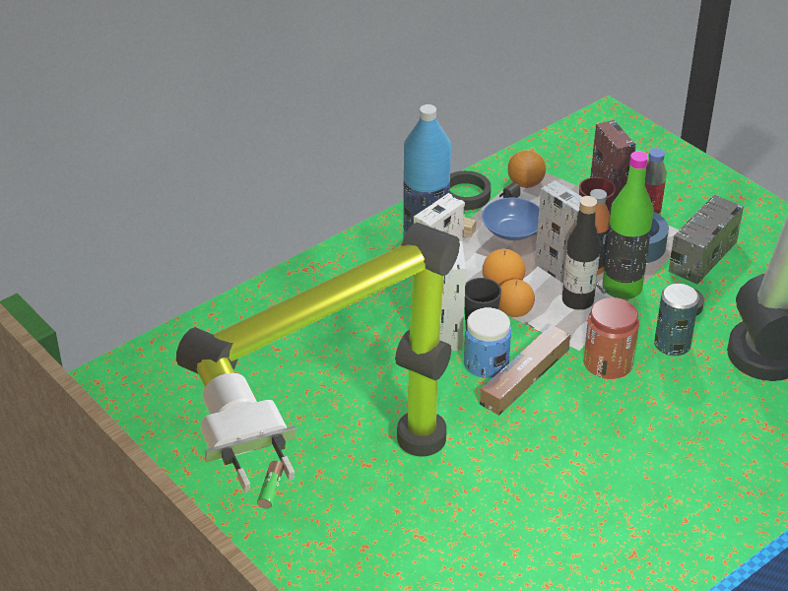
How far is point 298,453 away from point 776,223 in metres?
1.108

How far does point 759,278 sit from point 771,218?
1.299 ft

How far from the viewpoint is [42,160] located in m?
4.744

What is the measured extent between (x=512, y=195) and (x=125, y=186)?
1.875 metres

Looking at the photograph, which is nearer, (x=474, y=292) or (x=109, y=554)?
(x=109, y=554)

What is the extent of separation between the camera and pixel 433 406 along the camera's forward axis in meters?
2.541

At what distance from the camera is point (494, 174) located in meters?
3.180

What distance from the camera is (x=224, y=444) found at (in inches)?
84.89

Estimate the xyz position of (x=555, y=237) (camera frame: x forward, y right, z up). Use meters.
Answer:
(2.877, 0.299, 0.107)

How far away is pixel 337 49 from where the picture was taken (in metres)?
5.220

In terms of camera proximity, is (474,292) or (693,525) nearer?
(693,525)

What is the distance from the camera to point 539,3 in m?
5.451

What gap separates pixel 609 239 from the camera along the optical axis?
283.2cm

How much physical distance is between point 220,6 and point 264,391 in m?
2.998

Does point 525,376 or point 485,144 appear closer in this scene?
point 525,376

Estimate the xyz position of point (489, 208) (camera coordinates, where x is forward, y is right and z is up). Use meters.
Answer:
(3.049, 0.187, 0.172)

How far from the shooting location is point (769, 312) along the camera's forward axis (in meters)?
2.653
